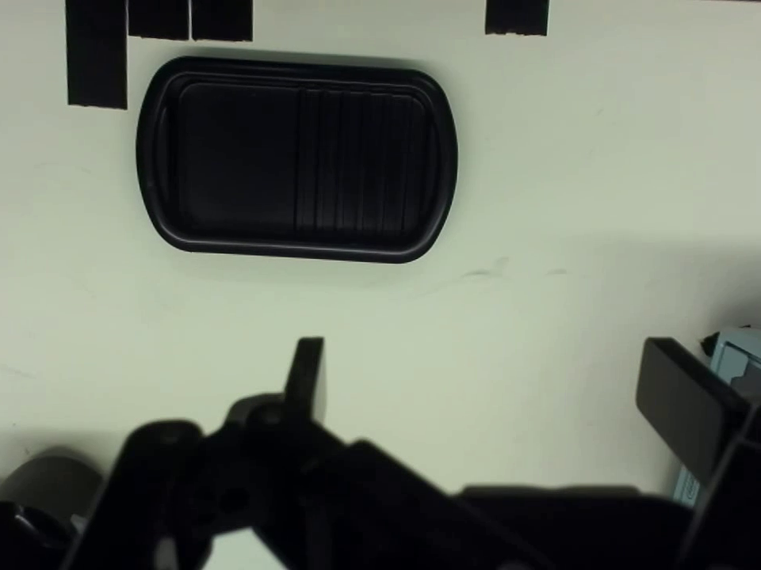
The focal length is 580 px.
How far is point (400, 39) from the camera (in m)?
0.473
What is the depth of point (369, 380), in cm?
53.7
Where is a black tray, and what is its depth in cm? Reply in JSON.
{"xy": [296, 157], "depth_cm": 49.0}
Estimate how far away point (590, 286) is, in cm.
51.5
